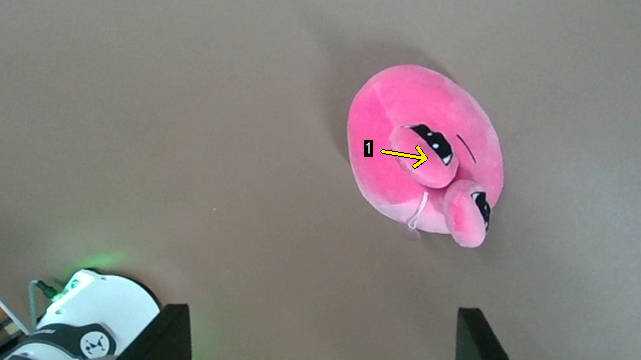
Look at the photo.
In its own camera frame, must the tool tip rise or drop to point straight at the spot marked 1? up
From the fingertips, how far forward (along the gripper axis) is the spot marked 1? 0.205 m
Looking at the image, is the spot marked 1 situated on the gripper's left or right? right
